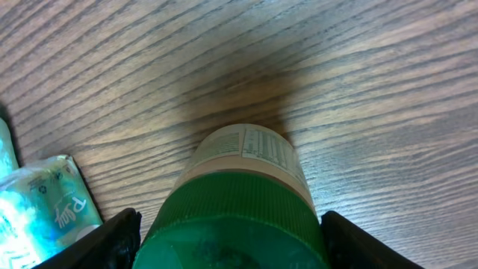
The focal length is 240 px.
Along the approach vector, what's the offset from the TCP to the teal packet?
1) 52 mm 2) 32 mm 3) 19 mm

2) 32 mm

do i go right to grab the teal packet?
1) No 2) Yes

1) No

I need the distance from the fingertips to the green ribbed lid.
1) 14 mm 2) 29 mm 3) 4 mm 4) 7 mm

2) 29 mm

